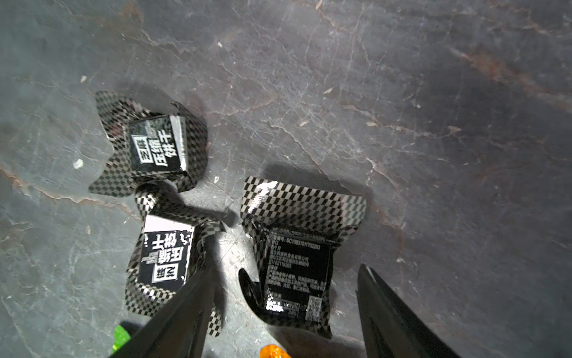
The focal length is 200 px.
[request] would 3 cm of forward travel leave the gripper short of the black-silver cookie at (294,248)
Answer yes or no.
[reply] no
